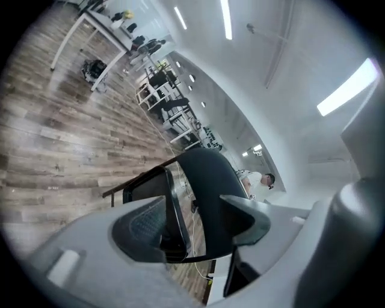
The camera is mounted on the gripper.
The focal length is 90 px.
I want to know how far the chair located at <204, 180> is from the camera.
A. 0.32 m B. 0.16 m C. 0.68 m
-> A. 0.32 m
which one closer to camera, the spot at pixel <242, 77> or the spot at pixel <115, 142>?
A. the spot at pixel <242, 77> B. the spot at pixel <115, 142>
-> B. the spot at pixel <115, 142>
Between the spot at pixel <149, 85> and the spot at pixel <156, 109>, what's closest to the camera?
A. the spot at pixel <149, 85> B. the spot at pixel <156, 109>
-> A. the spot at pixel <149, 85>
Let me know the depth of the spot at pixel <181, 103>.
A. 1.30 m B. 2.69 m C. 0.31 m D. 0.63 m
-> B. 2.69 m
